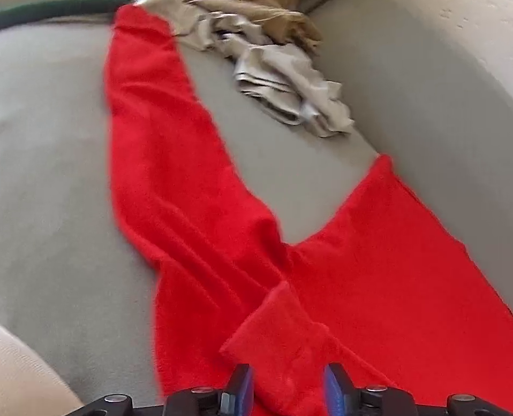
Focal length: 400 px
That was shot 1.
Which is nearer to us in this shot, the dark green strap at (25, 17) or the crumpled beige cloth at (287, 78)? The dark green strap is in front.
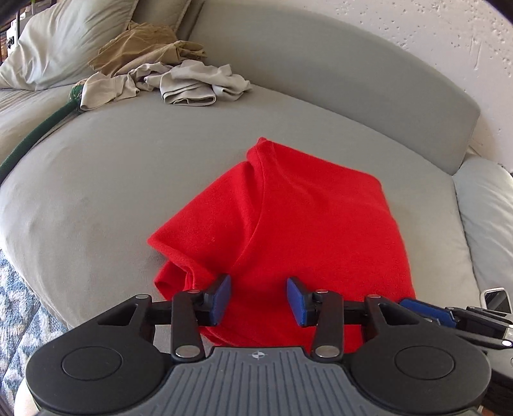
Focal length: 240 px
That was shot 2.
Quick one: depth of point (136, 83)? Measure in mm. Approximately 389mm.
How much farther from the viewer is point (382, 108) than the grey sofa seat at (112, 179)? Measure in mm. Looks like 259mm.
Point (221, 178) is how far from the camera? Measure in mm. Approximately 206mm.
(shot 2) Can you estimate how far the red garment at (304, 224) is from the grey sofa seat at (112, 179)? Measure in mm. It comes to 199mm.
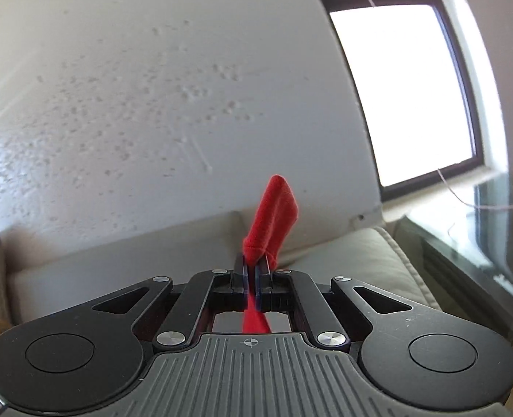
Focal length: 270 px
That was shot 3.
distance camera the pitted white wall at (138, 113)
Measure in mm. The camera is 581mm from the pitted white wall at (138, 113).
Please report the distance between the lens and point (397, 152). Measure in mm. It's about 689mm away.
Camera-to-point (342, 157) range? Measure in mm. Estimated at 591mm.
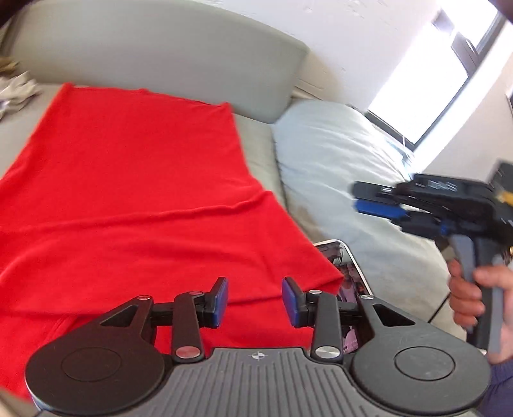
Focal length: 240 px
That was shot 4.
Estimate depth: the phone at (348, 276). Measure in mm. It's 270mm away.
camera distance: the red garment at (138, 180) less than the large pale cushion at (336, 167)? yes
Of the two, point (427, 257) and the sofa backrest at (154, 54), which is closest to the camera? Point (427, 257) is nearer.
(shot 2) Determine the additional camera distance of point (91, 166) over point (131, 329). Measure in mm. Depth difference is 152mm.
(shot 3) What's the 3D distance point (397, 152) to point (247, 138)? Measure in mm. Somewhere around 434mm.
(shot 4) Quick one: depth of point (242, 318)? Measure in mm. I'd estimate 181mm.
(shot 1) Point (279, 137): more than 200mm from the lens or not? yes
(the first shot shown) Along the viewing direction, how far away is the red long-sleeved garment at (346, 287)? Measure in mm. Depth: 335mm.
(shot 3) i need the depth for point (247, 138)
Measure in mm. About 589mm.
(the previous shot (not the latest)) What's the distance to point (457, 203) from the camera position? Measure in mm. I'd estimate 586mm.
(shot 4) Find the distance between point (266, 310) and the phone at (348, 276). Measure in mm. roughly 126mm
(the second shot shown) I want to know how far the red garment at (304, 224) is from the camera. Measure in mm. 184mm or so.
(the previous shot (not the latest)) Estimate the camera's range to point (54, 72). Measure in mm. Depth: 547mm.
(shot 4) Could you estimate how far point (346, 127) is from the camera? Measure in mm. 485mm, roughly.
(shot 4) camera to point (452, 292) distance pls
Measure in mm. Looks like 164mm.
